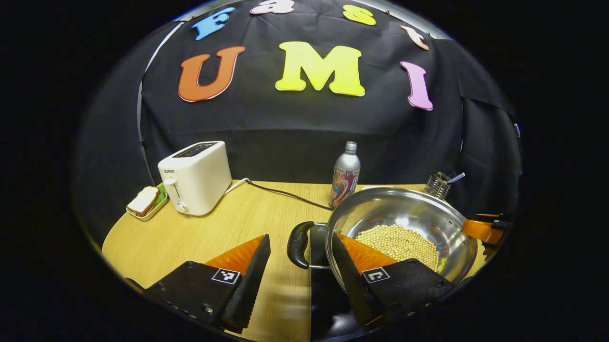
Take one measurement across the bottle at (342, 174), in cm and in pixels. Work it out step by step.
Physical span ~ 5.7 cm
Edges: (333, 173), (358, 177)
Span in the image = sqrt((358 - 333)**2 + (177 - 173)**2) = 25 px
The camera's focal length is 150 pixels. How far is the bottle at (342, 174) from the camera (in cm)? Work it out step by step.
Distance from the camera = focal length * physical span / span in the image = 150 * 5.7 / 25 = 34.2 cm
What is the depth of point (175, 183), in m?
0.247
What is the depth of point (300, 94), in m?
0.486
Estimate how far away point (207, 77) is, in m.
0.396
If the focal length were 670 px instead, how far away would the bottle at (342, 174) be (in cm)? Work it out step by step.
Distance from the camera = focal length * physical span / span in the image = 670 * 5.7 / 25 = 152.8 cm
